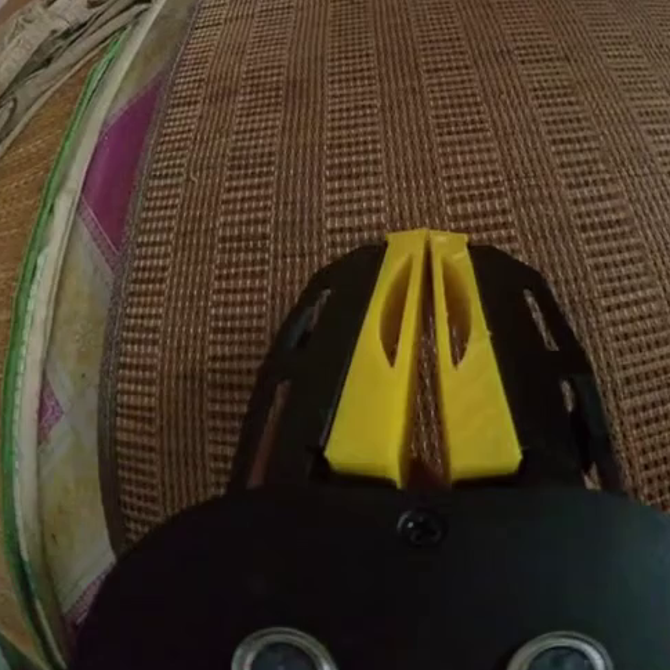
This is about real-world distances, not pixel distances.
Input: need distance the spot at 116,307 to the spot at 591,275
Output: 21.2 cm
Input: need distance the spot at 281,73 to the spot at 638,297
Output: 21.7 cm
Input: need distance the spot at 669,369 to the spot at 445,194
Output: 11.6 cm
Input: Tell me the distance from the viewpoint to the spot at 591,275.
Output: 12.6 cm
